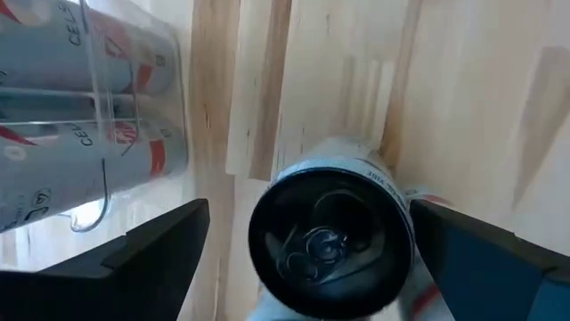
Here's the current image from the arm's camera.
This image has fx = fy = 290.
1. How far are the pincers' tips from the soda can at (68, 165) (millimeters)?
141 mm
